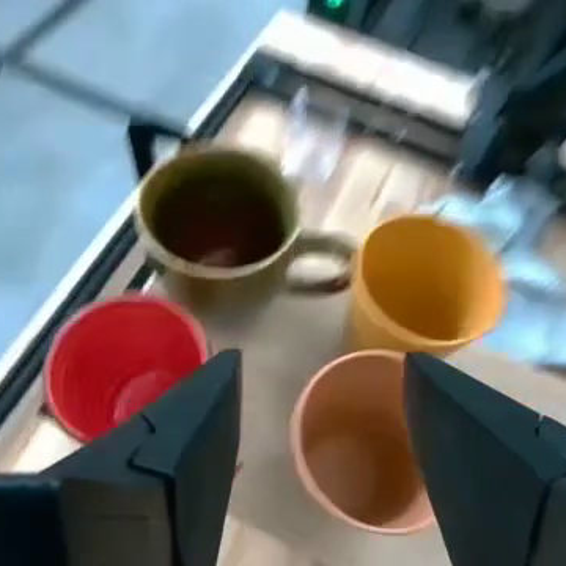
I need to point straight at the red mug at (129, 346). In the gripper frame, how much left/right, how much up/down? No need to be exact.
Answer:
It's 103mm to the left and 81mm down in the gripper's frame.
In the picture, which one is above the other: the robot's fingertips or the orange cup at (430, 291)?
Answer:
In the picture, the orange cup at (430, 291) is above the robot's fingertips.
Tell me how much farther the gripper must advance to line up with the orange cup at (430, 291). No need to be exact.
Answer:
About 210mm along the axis.
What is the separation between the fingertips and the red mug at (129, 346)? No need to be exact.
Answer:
Approximately 220mm.
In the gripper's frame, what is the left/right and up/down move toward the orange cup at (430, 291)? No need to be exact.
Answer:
Go 82mm to the right and 58mm down.
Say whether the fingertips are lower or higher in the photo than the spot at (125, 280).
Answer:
In the photo, the fingertips appear lower than the spot at (125, 280).
